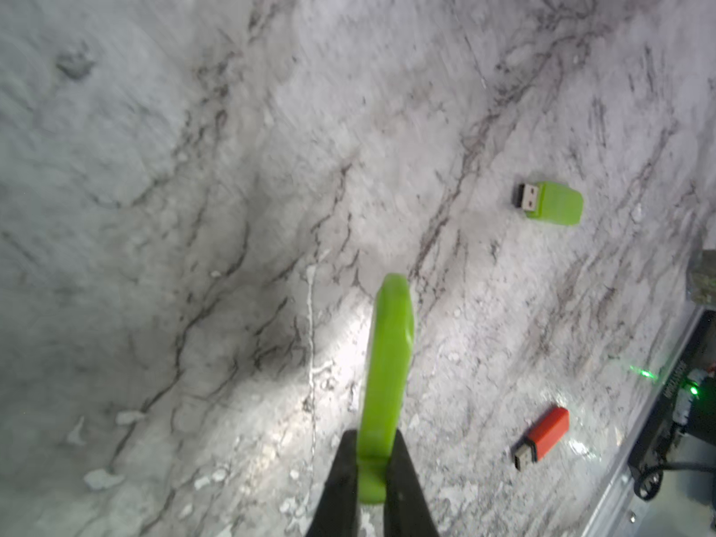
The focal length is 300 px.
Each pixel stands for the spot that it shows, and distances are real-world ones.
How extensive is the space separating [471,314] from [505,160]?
0.232ft

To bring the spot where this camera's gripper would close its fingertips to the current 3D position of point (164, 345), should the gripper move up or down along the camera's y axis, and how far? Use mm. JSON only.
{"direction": "up", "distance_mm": 31}

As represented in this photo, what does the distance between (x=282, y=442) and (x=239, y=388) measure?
2.7 cm

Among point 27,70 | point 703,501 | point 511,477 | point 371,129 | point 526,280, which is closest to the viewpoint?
point 27,70

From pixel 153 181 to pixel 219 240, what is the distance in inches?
0.83

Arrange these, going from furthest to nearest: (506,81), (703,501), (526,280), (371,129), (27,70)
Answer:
(703,501) → (526,280) → (506,81) → (371,129) → (27,70)

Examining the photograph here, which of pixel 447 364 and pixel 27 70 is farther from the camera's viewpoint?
pixel 447 364

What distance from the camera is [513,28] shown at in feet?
0.428

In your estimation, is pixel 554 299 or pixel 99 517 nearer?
pixel 99 517

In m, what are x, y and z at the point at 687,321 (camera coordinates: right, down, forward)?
(0.343, 0.052, 0.301)

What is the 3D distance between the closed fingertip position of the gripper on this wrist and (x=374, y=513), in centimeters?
3.3

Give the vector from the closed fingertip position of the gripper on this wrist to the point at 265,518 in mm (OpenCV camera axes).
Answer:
(-37, 36, 17)

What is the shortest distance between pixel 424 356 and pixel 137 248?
113 mm

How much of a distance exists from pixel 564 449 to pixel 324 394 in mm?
211

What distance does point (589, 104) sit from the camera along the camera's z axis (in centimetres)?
16.5

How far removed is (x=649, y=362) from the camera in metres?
0.270

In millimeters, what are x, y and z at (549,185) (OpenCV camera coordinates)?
(97, -39, 150)

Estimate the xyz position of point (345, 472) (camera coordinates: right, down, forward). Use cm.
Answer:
(-0.3, 4.6, 7.2)

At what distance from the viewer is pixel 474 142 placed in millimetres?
131

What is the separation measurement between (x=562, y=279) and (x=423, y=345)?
0.108 metres

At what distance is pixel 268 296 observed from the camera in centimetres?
10.0

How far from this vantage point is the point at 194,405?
9.4 cm

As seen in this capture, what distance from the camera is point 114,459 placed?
0.284 ft

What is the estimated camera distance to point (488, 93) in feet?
0.426

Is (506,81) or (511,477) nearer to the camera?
(506,81)

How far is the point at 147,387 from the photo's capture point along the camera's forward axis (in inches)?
3.46

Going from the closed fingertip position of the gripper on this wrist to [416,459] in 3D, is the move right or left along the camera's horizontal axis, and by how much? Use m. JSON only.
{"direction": "right", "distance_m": 0.026}
